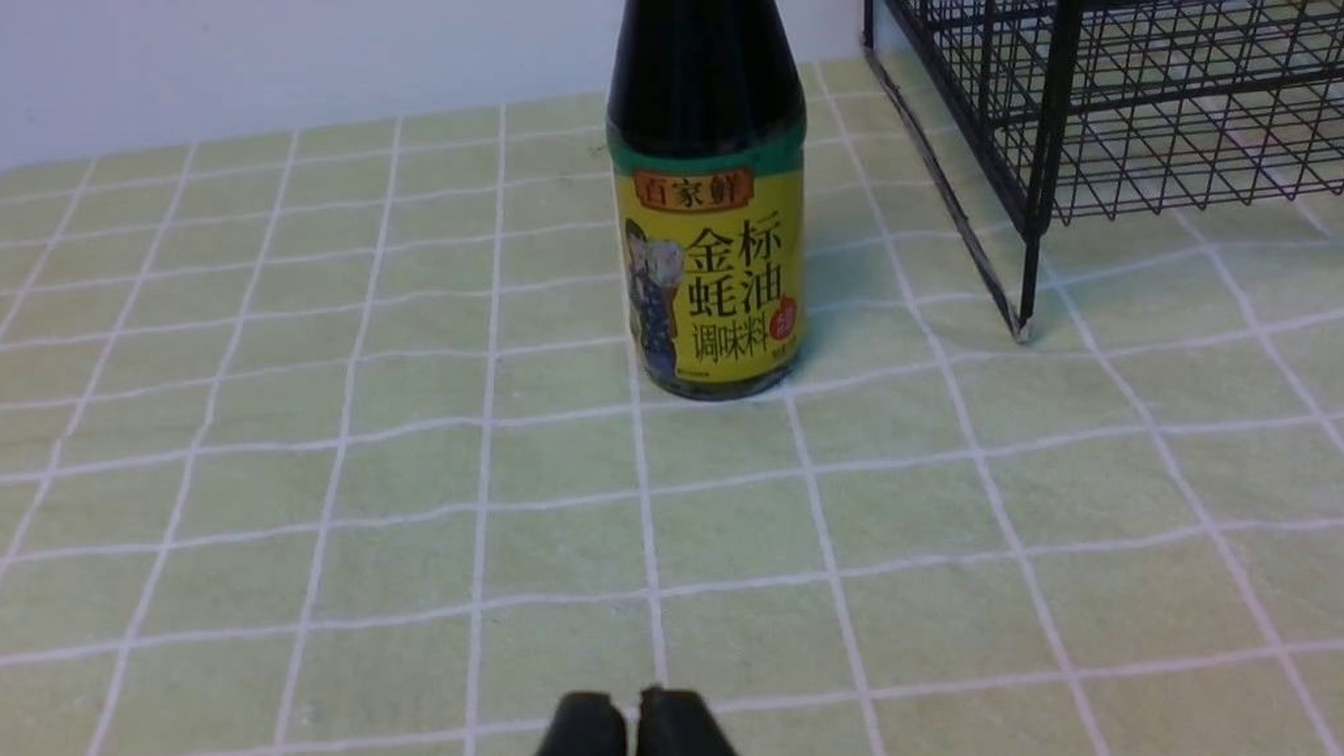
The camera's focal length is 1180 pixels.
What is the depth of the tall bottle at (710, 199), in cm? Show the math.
Real size ~ 5.2 cm
Edge pixels: (618, 199), (802, 199)
Apparent size = 802 - 618 = 184 px
Depth = focal length * real size / apparent size = 1180 * 5.2 / 184 = 33.3 cm
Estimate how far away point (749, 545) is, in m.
0.323
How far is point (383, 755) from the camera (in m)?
0.286
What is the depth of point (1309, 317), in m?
0.365
